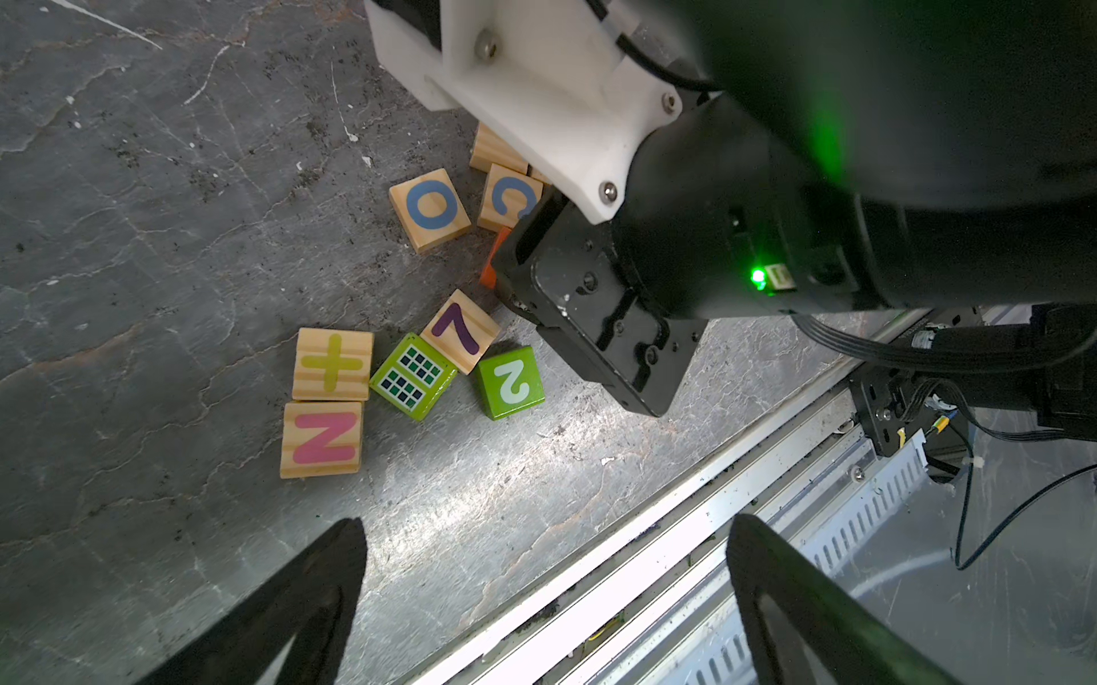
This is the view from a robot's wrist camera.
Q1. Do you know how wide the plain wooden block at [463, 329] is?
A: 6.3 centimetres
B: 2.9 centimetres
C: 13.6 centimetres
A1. B

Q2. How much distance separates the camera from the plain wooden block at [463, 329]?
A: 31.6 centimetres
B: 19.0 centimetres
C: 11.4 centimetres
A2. B

